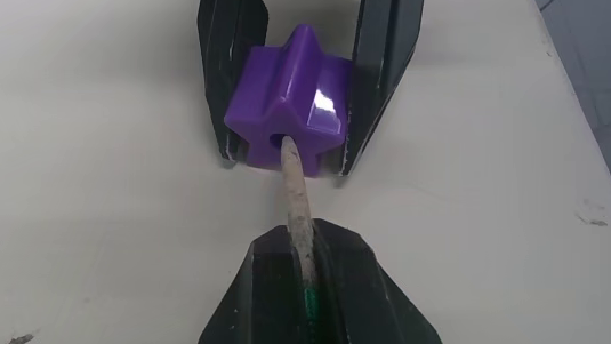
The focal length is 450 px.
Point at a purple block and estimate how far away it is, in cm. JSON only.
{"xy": [290, 103], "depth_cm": 10.9}
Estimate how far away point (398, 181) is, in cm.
13.0
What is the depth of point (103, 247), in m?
0.123
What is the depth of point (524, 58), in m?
0.154
